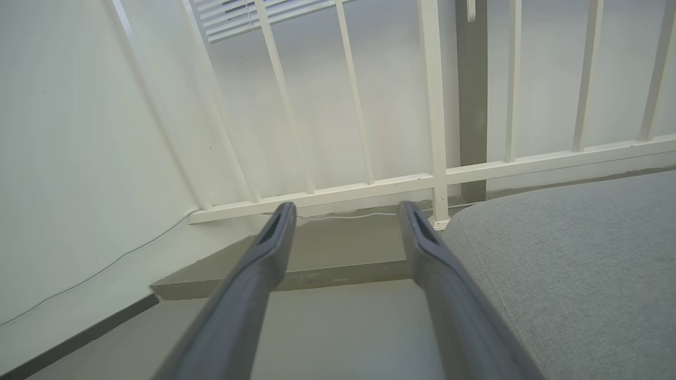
Pixel (250, 150) sits 1.032 meters from the camera.
Pixel (566, 18) is at a depth of 0.681 meters.
Looking through the camera, pixel (622, 102) is about 0.768 meters away.
As the crow flies, pixel (573, 22) to pixel (250, 150) is 1.108 meters.
The range from the camera to pixel (101, 367) is 0.693 meters.
Going straight from pixel (566, 18) to pixel (366, 58) covers 0.570 meters.
The image puts pixel (573, 22) at a depth of 0.683 meters.
